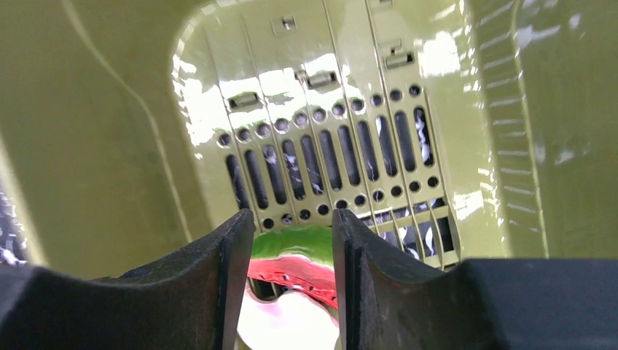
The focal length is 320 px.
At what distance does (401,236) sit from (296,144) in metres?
0.117

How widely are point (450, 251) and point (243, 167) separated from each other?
0.628ft

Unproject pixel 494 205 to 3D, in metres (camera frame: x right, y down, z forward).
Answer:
(0.156, 0.023, 0.265)

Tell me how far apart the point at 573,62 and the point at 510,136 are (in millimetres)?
67

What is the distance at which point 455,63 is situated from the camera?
25.0cm

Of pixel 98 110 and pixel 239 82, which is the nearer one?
pixel 98 110

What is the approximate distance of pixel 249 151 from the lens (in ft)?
0.850

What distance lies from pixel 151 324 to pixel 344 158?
219 millimetres

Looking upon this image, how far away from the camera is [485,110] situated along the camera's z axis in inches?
9.95

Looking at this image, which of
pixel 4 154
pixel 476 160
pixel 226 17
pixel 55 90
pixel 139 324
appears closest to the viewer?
pixel 139 324

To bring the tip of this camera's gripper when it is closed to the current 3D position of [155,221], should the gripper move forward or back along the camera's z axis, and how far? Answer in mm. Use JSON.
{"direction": "forward", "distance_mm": 40}

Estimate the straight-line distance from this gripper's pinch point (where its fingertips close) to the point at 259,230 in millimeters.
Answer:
123

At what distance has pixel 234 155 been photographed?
0.259 m

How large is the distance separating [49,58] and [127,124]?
5.4cm

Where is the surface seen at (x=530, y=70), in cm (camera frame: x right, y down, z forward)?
(14.7, -7.1, 20.7)

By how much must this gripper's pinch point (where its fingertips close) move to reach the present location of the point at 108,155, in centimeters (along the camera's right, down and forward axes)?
(-9.5, -2.9, 1.2)

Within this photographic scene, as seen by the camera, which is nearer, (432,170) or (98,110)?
(98,110)

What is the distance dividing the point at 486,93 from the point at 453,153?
0.052m

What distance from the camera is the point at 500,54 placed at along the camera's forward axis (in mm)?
226

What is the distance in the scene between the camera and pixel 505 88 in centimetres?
22.9

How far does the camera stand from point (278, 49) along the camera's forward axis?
0.245 meters

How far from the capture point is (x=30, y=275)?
34 millimetres

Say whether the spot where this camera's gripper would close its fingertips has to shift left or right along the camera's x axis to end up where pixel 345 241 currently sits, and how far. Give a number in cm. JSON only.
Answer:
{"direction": "right", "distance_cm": 2.1}

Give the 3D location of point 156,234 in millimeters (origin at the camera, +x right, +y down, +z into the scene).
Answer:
(-91, 34, 188)

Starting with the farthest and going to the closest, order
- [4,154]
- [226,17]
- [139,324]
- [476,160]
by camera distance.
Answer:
[476,160] > [226,17] > [4,154] > [139,324]

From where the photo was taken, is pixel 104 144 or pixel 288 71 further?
pixel 288 71

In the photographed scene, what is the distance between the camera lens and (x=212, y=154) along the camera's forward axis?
256 millimetres
